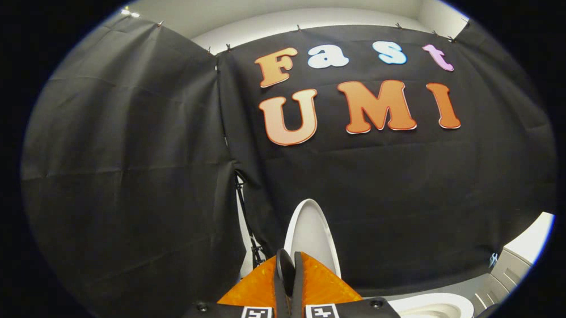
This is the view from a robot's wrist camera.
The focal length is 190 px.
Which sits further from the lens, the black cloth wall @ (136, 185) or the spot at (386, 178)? the spot at (386, 178)
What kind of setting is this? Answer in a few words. Indoor area enclosed by hanging cloth
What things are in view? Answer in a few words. Colourful letters, dark curtain, white oval dish, orange-and-black gripper, white round-edged object
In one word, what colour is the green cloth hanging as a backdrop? Black
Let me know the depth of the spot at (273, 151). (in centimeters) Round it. around 113 centimetres
